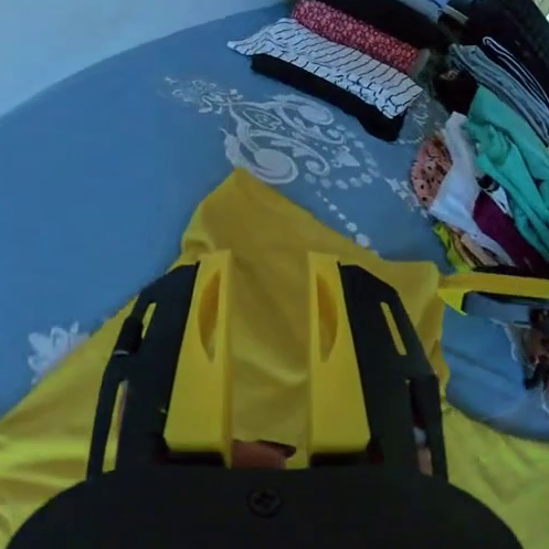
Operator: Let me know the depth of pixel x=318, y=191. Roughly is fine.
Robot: The depth is 44 cm.
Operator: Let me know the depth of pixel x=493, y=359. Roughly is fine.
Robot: The depth is 38 cm.
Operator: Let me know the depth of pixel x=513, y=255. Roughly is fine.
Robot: The depth is 40 cm.
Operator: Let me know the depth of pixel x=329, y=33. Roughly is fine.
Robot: The depth is 76 cm.
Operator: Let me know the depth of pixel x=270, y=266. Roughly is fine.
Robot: The depth is 35 cm.
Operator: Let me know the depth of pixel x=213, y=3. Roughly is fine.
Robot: The depth is 66 cm.
